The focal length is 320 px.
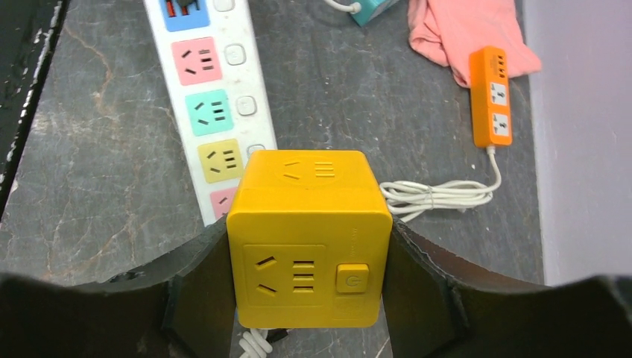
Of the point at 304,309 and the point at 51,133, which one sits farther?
the point at 51,133

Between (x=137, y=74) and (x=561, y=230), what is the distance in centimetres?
66.0

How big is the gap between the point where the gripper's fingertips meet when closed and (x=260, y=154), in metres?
0.037

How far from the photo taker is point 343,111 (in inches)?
16.90

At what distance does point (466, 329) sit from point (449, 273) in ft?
0.055

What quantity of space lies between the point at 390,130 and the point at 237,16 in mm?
265

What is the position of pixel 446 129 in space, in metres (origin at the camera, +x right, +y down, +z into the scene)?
(0.204, -0.078, 0.496)

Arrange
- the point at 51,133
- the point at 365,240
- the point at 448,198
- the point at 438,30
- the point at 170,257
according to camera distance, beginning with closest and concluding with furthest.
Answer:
the point at 170,257
the point at 365,240
the point at 51,133
the point at 448,198
the point at 438,30

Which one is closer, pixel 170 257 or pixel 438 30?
pixel 170 257

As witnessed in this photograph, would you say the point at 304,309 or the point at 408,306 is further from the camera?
the point at 304,309

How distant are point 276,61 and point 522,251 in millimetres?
474

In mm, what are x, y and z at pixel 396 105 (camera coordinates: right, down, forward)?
(118, -108, 466)

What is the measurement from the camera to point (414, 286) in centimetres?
9.1

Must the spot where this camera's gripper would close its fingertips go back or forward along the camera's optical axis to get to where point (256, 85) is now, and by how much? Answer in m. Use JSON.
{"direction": "forward", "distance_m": 0.122}

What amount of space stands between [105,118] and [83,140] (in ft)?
0.098

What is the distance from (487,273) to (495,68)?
1.739 feet

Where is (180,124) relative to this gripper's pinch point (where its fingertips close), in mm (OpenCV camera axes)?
(-107, -61, 110)

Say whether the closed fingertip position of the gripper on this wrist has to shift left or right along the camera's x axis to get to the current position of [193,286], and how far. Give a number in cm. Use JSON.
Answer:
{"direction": "left", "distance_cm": 2.8}

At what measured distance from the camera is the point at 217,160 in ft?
0.884

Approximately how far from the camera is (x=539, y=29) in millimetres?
630

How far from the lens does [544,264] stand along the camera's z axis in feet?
1.733

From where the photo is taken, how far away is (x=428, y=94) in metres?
0.494

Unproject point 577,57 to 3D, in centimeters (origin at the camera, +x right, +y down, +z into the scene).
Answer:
(45.9, -21.4, 55.8)

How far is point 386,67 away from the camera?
473 mm

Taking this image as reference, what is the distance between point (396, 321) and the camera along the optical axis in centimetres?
11.2

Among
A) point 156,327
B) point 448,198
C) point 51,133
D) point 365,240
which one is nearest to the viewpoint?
point 156,327

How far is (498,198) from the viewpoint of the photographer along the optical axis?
1.679 ft
